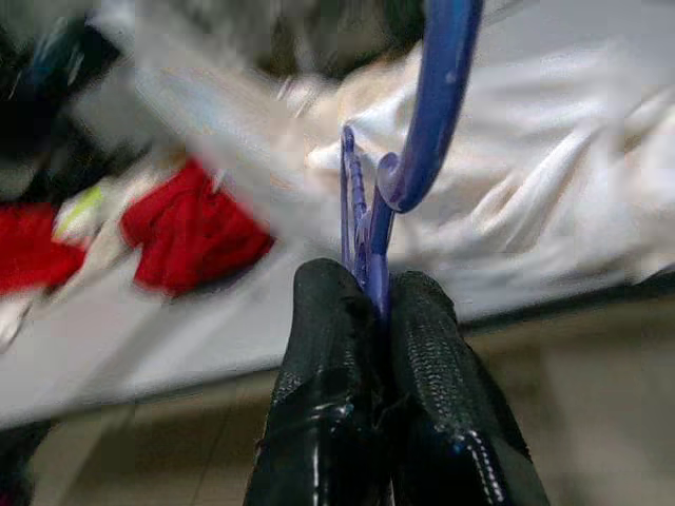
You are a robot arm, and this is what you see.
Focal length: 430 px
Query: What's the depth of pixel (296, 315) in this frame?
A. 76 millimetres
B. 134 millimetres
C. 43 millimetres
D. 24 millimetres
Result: A. 76 millimetres
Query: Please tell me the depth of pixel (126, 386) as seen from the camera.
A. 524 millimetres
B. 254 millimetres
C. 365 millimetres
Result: C. 365 millimetres
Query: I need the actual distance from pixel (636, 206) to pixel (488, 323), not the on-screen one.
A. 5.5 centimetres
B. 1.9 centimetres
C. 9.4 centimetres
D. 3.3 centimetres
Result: C. 9.4 centimetres
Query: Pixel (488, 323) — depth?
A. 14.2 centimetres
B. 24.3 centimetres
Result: B. 24.3 centimetres
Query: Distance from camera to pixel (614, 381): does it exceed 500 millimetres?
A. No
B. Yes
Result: B. Yes
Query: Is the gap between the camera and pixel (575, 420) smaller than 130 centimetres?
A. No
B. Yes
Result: B. Yes
